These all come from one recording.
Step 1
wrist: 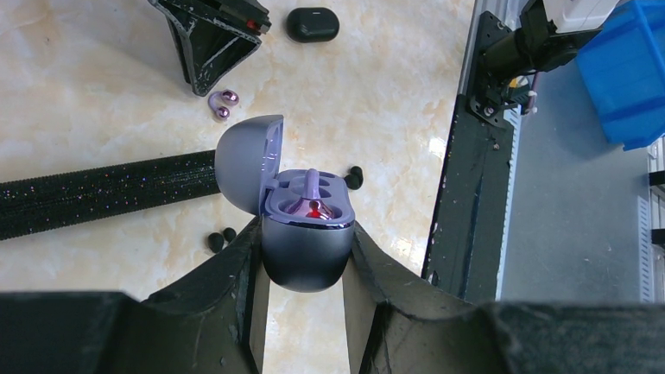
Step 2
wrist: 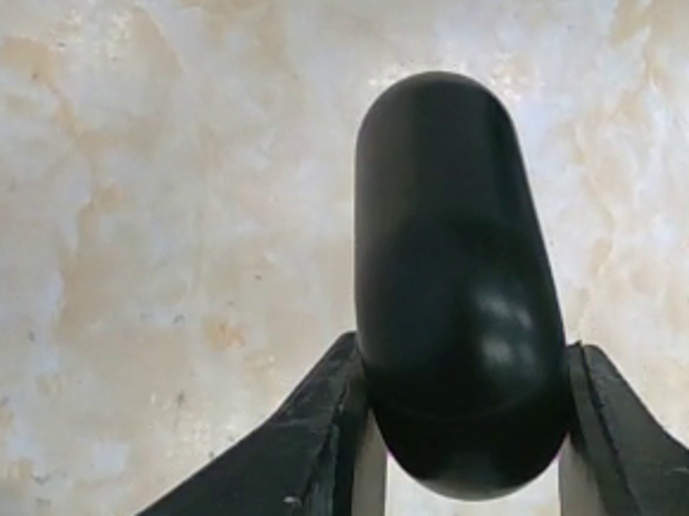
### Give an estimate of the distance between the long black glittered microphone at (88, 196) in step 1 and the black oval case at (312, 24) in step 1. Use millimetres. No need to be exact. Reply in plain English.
That's roughly 288 millimeters.

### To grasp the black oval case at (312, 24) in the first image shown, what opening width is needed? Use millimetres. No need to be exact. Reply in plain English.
Approximately 37 millimeters.

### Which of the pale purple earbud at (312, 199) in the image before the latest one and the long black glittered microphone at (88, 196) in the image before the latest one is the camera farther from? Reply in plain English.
The long black glittered microphone sits farther back.

